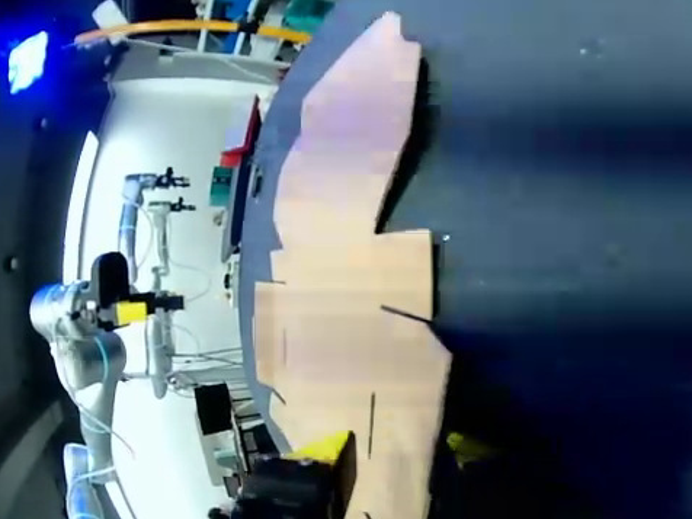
Q: Distance of pixel x=301, y=73 relative to pixel x=201, y=263? Report lengths in cm.
A: 276.3 cm
Q: Distance of pixel x=351, y=356 relative to pixel x=502, y=345? Report lengths in cm.
A: 11.0 cm
Q: Distance of pixel x=420, y=297 relative to pixel x=348, y=332? Report lengths in cm.
A: 7.5 cm
Q: From where this photo was taken, how far away is pixel x=351, y=356? Report lengths in cm.
A: 18.2 cm
